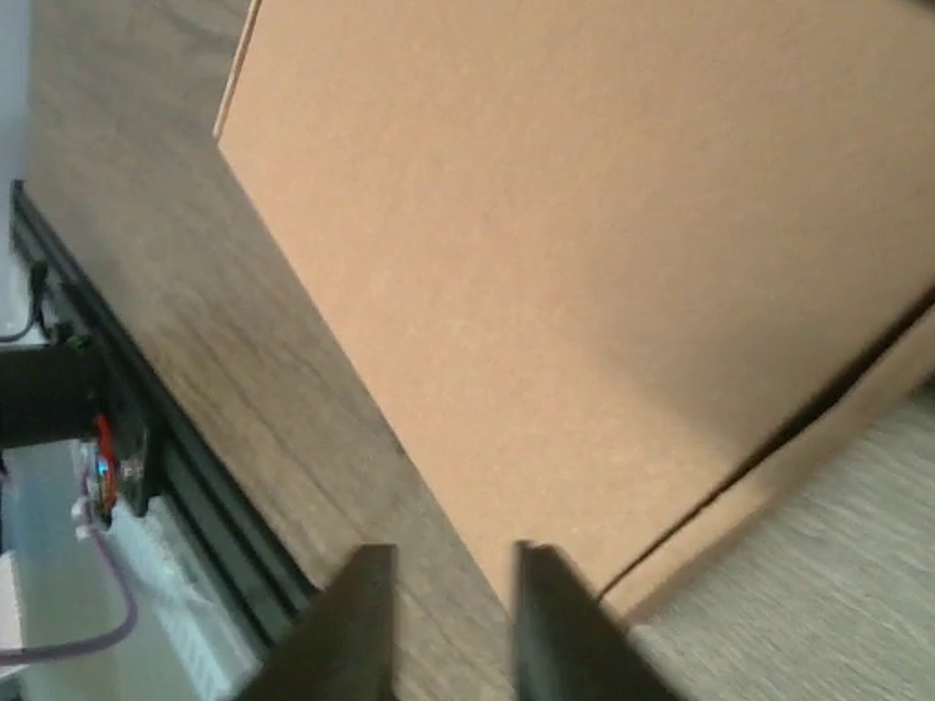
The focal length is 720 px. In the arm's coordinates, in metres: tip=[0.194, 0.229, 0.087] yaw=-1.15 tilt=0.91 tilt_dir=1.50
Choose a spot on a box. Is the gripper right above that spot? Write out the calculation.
Box: pixel (630, 200)
Going straight down, the gripper lands at: (655, 514)
Error right in the picture: about -0.005 m
Error up in the picture: about 0.056 m
Picture right, in the arm's axes = (cos(yaw), sin(yaw)) = (cos(-1.15), sin(-1.15)) = (0.408, -0.913)
Picture up, in the arm's axes = (-sin(yaw), cos(yaw)) = (0.913, 0.408)
Move = error right * picture right + error up * picture up = -0.005 * (0.408, -0.913) + 0.056 * (0.913, 0.408) = (0.049, 0.027) m
New position = tip + move = (0.194, 0.229) + (0.049, 0.027) = (0.243, 0.256) m
Length of the move = sqrt(0.049^2 + 0.027^2) = 0.056 m
Lined up (within 0.02 m)? 0.056 >= 0.02, so no
